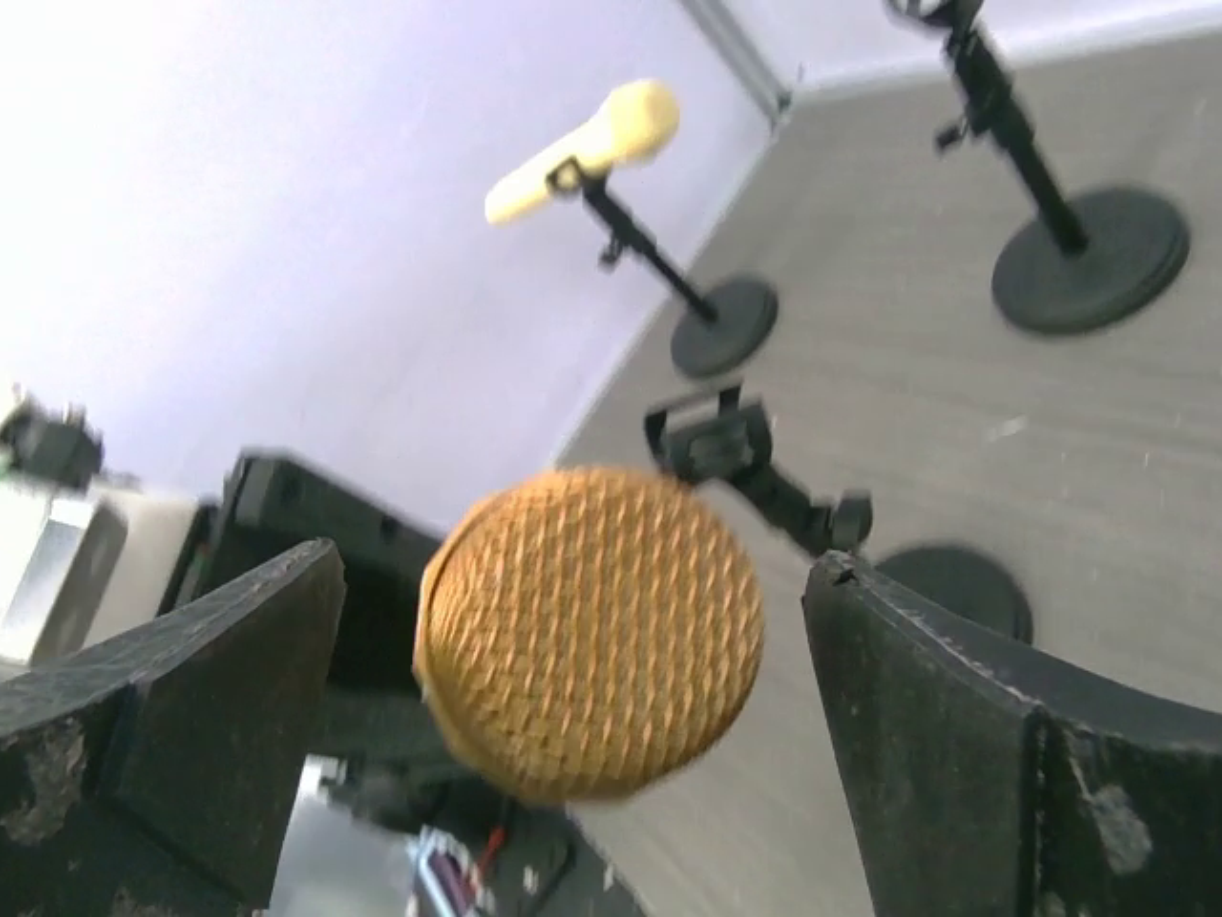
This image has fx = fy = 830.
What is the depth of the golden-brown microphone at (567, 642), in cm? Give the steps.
Real size ≈ 4.5 cm
Endpoints: (433, 710), (745, 554)
Size in the image = √((745 − 433)² + (710 − 554)²) = 349 px
Distance = focal length × real size / size in the image = 830 × 4.5 / 349 = 10.7 cm
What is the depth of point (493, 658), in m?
0.102
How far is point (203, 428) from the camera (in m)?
0.748
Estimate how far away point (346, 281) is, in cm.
77.7
